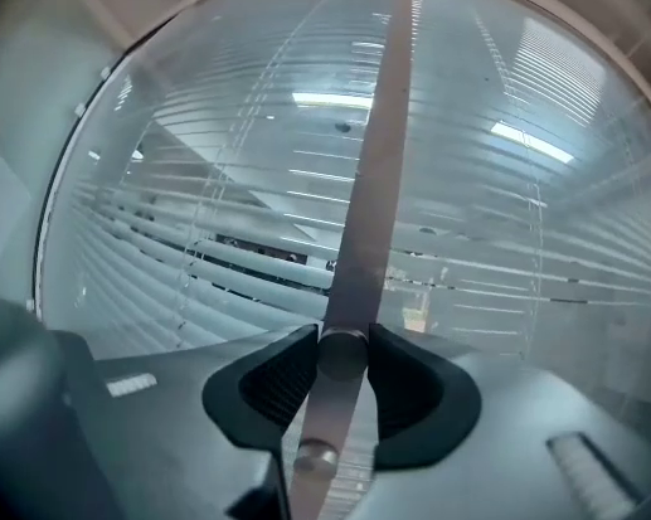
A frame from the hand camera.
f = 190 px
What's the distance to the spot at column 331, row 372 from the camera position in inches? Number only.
4.2
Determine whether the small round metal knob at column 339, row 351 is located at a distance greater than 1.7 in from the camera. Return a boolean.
True
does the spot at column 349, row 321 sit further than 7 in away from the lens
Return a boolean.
False
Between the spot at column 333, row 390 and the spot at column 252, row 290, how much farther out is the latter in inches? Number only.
2.7
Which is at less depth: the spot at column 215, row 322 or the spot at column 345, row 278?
spot at column 345, row 278
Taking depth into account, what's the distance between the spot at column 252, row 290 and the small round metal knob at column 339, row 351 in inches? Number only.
4.3
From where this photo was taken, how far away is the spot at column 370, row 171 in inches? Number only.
4.4
